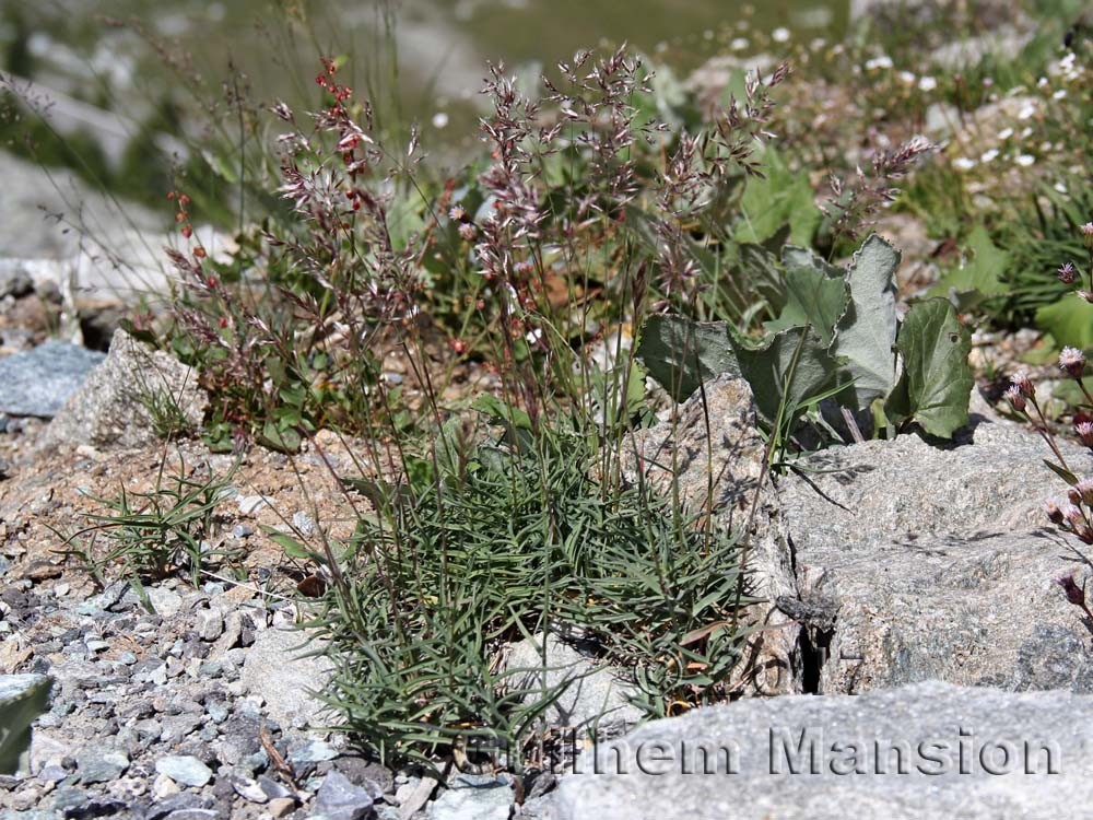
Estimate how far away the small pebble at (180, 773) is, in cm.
216.4
